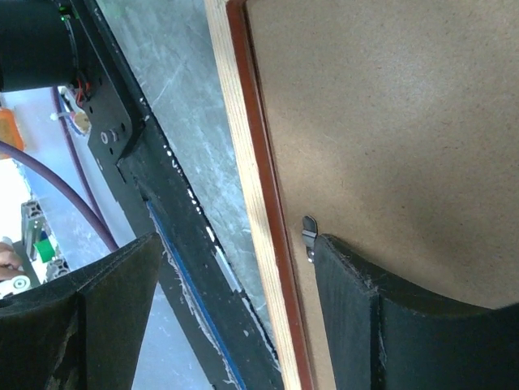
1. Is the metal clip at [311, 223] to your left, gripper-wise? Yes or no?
no
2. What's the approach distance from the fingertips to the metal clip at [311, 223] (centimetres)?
0.8cm
